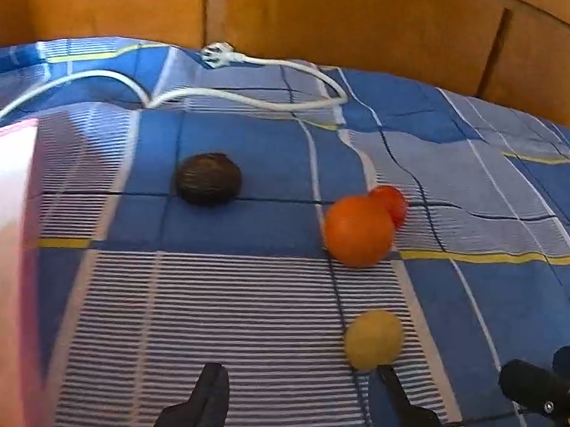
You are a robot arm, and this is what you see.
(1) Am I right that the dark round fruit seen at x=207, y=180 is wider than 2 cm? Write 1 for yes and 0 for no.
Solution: 1
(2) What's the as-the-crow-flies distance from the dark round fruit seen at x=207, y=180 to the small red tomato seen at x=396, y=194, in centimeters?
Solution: 11.7 cm.
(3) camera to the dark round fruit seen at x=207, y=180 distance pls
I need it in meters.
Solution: 0.222 m.
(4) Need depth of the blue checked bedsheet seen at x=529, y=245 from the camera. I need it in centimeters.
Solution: 25.7 cm.
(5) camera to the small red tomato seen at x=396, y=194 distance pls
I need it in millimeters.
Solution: 236 mm.
